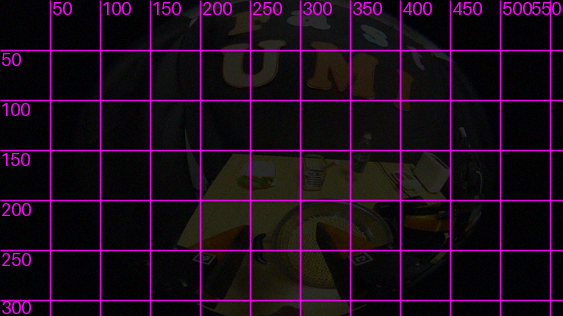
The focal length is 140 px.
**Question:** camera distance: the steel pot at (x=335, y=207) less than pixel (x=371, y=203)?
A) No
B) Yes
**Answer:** B

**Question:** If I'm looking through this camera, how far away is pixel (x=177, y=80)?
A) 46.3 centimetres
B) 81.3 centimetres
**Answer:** A

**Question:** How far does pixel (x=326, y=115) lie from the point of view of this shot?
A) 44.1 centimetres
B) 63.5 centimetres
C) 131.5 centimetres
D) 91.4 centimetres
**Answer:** B

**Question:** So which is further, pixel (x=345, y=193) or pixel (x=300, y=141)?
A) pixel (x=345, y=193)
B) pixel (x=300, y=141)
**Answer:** B

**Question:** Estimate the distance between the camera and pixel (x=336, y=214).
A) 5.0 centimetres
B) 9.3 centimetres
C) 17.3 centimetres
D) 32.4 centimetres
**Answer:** D

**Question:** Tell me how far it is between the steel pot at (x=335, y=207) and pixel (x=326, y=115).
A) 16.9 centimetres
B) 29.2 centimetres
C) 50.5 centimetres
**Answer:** C

